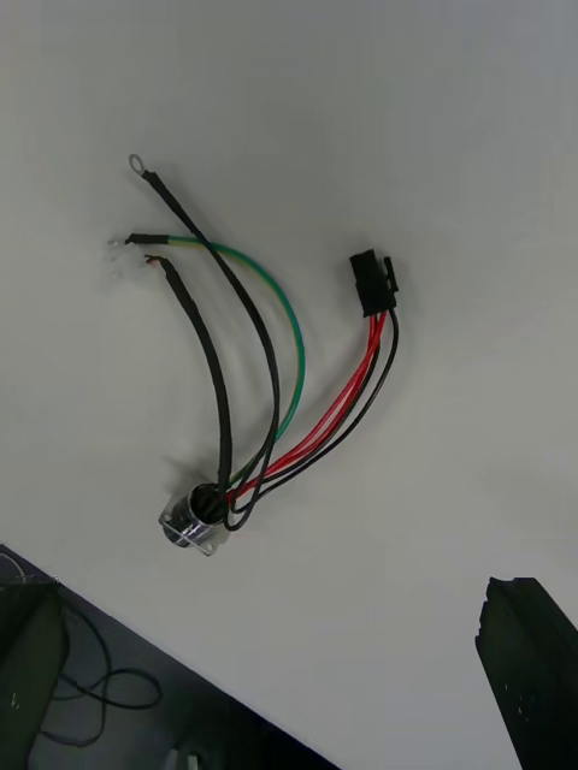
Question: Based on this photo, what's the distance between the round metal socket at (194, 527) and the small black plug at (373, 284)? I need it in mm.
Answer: It's about 136 mm.

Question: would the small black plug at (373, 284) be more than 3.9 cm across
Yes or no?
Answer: no

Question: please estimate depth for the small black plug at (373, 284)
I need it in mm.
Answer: Approximately 183 mm.

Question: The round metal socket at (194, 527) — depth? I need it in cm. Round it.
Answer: The depth is 22 cm.

